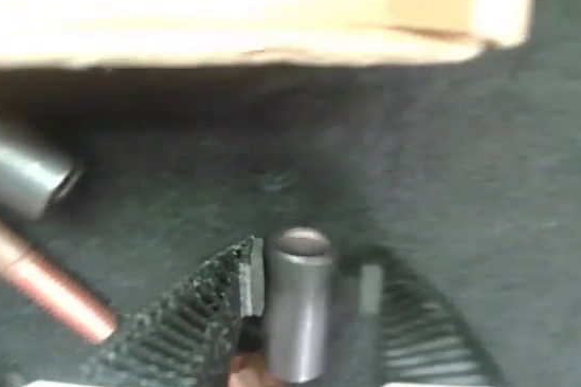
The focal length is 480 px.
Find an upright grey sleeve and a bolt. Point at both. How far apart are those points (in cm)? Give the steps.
Upright grey sleeve: pixel (297, 303), depth ≈ 11.2 cm
Bolt: pixel (29, 270), depth ≈ 11.5 cm
Offset in the image plane ≈ 6.4 cm
Depth offset = 11.5 − 11.2 = 0.3 cm
Distance = √(offset in the image plane² + depth offset²) = √(6.4² + 0.3²) = 6.4 cm
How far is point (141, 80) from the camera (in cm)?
11.0
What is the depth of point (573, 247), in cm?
11.2
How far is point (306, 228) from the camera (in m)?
0.118
